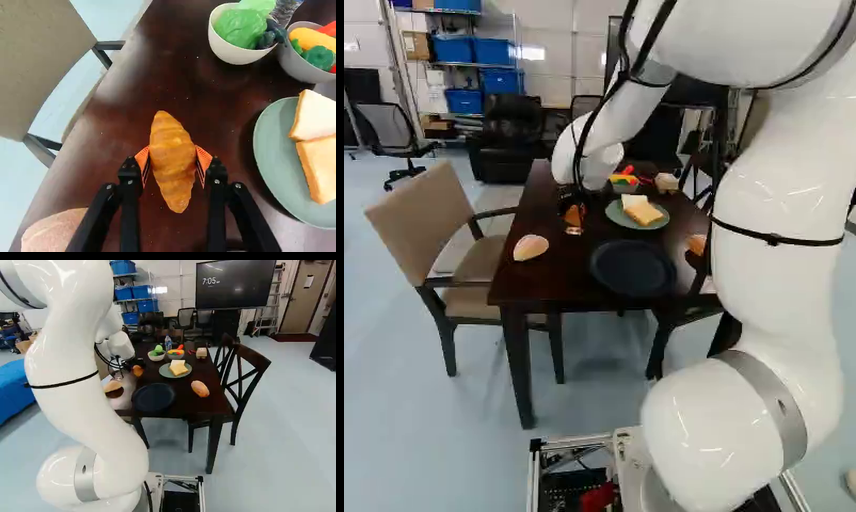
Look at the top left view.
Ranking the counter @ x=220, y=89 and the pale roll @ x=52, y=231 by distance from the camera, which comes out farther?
counter

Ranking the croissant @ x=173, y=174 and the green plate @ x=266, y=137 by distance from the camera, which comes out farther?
green plate

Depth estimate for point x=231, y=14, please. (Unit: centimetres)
25.5

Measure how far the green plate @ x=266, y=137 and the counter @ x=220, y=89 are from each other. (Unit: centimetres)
14.1

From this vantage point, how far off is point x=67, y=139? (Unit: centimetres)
24.8

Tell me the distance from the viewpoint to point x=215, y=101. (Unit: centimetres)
28.6

